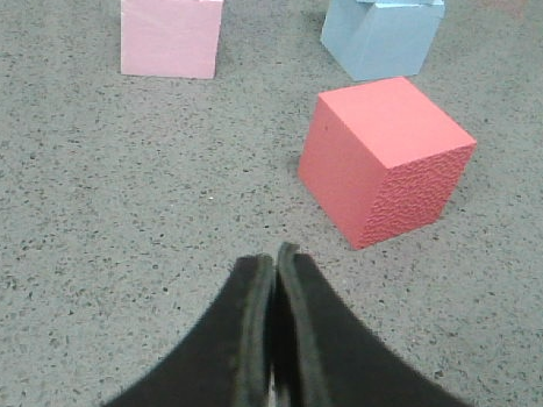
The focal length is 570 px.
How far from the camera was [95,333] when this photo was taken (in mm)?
248

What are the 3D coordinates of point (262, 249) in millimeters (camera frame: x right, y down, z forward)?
(-5, 23, 294)

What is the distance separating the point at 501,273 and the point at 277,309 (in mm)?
235

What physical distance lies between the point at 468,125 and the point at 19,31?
32.4cm

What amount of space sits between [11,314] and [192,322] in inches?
2.99

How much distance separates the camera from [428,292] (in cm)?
29.4

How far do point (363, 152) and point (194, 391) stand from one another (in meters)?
0.217

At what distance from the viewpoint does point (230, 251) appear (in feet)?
0.951

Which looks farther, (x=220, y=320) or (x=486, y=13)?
(x=486, y=13)

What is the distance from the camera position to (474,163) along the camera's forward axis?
1.234 ft

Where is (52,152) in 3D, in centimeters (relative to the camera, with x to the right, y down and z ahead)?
(-12.1, -2.8, 31.7)

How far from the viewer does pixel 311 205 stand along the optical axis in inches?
12.65

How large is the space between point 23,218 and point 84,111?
0.090 m

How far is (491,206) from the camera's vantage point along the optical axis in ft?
1.145

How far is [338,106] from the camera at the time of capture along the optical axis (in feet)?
0.953

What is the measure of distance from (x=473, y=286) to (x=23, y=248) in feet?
0.735

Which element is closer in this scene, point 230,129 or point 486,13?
point 230,129

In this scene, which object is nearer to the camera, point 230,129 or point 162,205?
point 162,205

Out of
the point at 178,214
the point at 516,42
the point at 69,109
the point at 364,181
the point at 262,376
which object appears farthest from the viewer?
the point at 516,42

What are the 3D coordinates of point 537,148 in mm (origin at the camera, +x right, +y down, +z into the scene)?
(187, -39, 400)

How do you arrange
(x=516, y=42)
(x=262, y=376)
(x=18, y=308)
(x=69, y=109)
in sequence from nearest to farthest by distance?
(x=262, y=376) < (x=18, y=308) < (x=69, y=109) < (x=516, y=42)

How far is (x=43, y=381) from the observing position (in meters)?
0.231

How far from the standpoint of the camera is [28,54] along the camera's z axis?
0.377 metres
